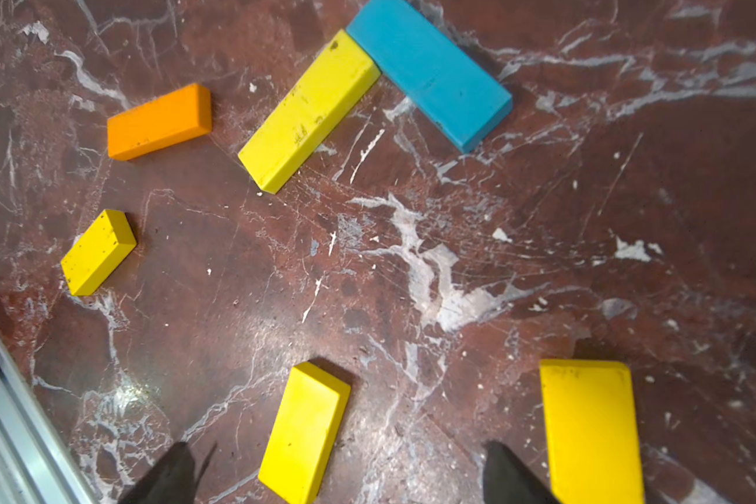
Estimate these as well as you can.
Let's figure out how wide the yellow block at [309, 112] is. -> 0.03 m
